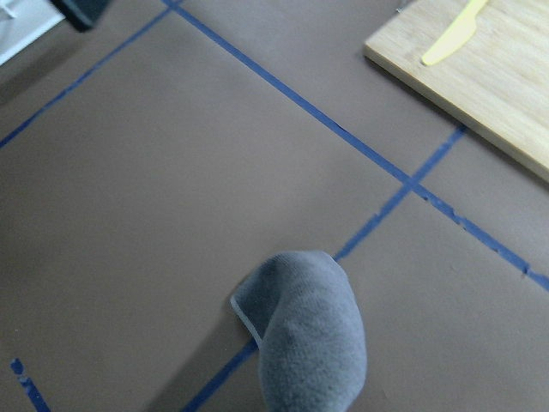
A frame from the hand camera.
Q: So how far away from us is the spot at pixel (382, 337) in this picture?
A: 34.5 cm
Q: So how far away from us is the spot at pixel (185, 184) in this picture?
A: 43.0 cm
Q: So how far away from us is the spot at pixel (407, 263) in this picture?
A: 36.4 cm
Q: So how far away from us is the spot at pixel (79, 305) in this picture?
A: 39.7 cm
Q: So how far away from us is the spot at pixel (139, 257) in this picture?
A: 40.6 cm
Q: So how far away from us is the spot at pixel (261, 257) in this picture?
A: 38.7 cm
